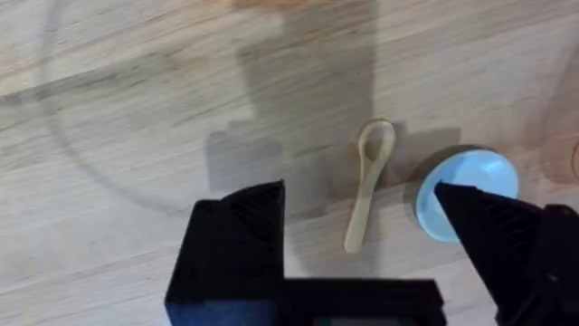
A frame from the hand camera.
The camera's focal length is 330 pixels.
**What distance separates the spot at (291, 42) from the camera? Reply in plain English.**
From the lens, the spot at (291, 42) is about 20.7 cm away.

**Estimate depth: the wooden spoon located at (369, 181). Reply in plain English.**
The camera sees the wooden spoon located at (369, 181) at a depth of 24.5 cm.

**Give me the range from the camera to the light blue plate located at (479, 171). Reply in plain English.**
The camera sees the light blue plate located at (479, 171) at a depth of 25.0 cm.

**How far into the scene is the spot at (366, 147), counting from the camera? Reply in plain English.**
The depth of the spot at (366, 147) is 23.7 cm.

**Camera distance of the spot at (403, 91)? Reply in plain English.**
The image puts the spot at (403, 91) at a depth of 22.5 cm.

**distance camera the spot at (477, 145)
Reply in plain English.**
The camera sees the spot at (477, 145) at a depth of 24.7 cm.

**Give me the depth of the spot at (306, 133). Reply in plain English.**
Measured from the camera, the spot at (306, 133) is 23.1 cm away.

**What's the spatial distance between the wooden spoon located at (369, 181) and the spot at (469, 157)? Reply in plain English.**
A string stretched from the wooden spoon located at (369, 181) to the spot at (469, 157) would measure 7.3 cm.

